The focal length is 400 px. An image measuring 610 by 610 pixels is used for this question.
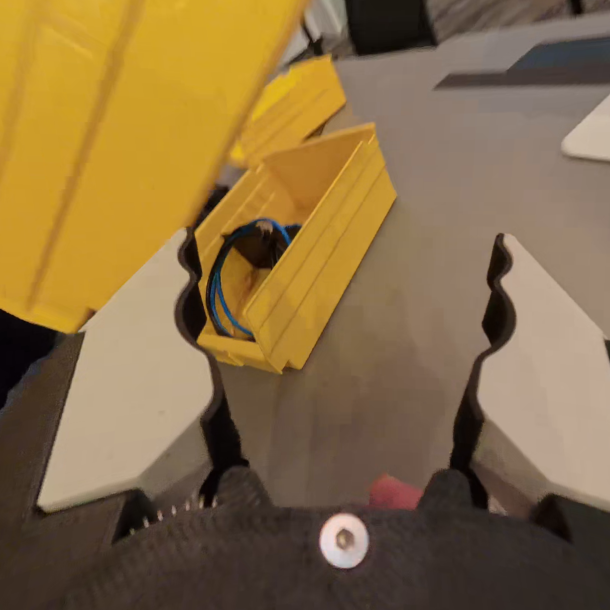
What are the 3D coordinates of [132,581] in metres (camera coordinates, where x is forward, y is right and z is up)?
(0.052, -0.019, -0.031)

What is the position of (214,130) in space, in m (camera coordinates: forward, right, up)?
(0.171, -0.037, 0.076)

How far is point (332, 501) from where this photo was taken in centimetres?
31.3

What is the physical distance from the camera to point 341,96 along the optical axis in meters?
0.88

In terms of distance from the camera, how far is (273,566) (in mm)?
51

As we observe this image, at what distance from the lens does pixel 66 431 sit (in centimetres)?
7.3

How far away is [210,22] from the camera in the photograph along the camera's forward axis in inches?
5.75

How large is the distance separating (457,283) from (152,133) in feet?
0.96

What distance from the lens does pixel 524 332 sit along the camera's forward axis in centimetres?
8.3

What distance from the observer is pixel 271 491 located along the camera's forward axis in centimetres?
35.2

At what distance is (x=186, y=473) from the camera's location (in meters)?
0.07

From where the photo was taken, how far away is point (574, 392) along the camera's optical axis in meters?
0.07

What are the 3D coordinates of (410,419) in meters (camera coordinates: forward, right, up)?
(0.315, 0.085, -0.087)
